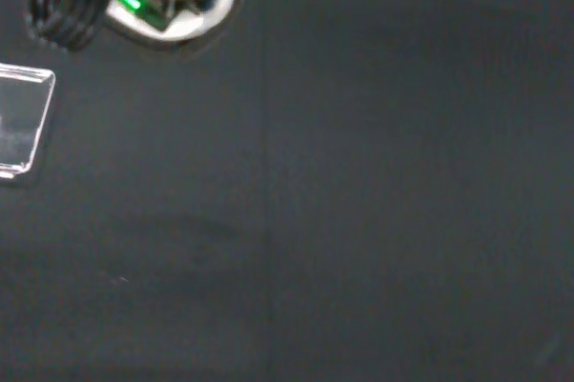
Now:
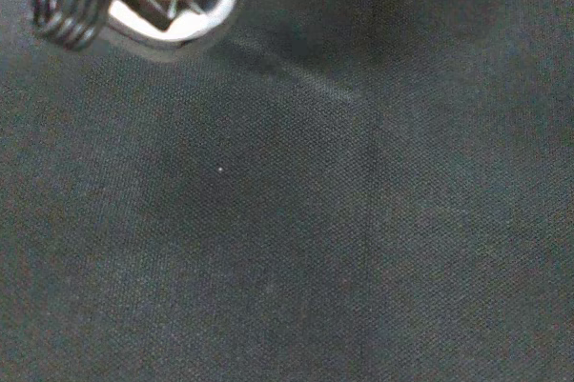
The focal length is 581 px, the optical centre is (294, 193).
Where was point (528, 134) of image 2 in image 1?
[324, 232]
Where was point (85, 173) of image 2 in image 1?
[178, 252]
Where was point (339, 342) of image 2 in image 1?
[266, 299]
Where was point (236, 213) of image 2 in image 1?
[229, 262]
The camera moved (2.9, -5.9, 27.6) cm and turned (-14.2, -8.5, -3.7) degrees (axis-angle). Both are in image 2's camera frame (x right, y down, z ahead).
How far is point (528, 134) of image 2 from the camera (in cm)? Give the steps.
In image 1: (324, 232)
Lens distortion: small
Without the rotation = (324, 232) rotated by (14.2, 8.5, 3.7) degrees = (415, 91)
Shift in x = 415 - 528 = -113 px
Pixels from centre = 415 - 294 = 121 px
Depth = (focal length * move right - pixels from centre * move ahead) / shift = (581 * 2.9 - 121 * 27.6) / (-113) = (1684.9 - 3339.6) / (-113) = -1654.7 / (-113) = 14.6 cm
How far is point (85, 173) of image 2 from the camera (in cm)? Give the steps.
In image 1: (178, 252)
Lens distortion: small
Without the rotation = (178, 252) rotated by (14.2, 8.5, 3.7) degrees = (267, 102)
Shift in x = 267 - 85 = 182 px
Pixels from centre = 267 - 294 = -27 px
Depth = (focal length * move right - pixels from centre * move ahead) / shift = (581 * 2.9 - (-27) * 27.6) / 182 = (1684.9 - (-745.2)) / 182 = 2430.1 / 182 = 13.4 cm
